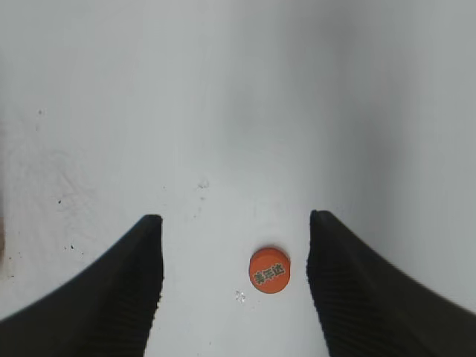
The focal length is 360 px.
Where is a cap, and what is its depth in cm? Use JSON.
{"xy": [268, 271], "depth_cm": 25.4}
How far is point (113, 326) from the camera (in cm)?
7.6
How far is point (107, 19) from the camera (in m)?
0.260
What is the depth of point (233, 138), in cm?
26.0
